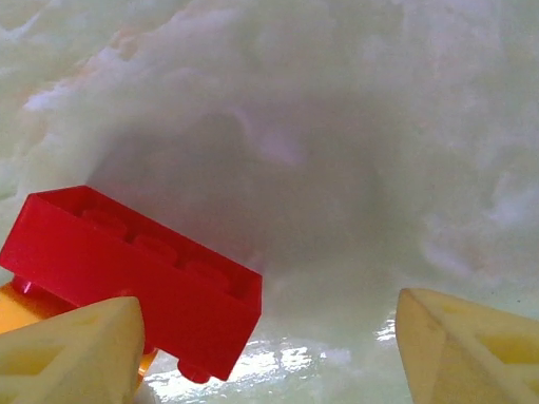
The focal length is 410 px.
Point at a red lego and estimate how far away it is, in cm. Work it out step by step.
Position in the image: (132, 272)
Endpoints: (16, 221), (248, 338)
Apparent size = sqrt((248 - 16)^2 + (338 - 221)^2) = 260 px
Physical size: about 6.3 cm
Distance = focal length * physical size / apparent size = 410 * 6.3 / 260 = 9.9 cm
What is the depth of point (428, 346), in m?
0.077
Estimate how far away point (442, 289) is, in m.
0.128
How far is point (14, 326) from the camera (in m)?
0.098
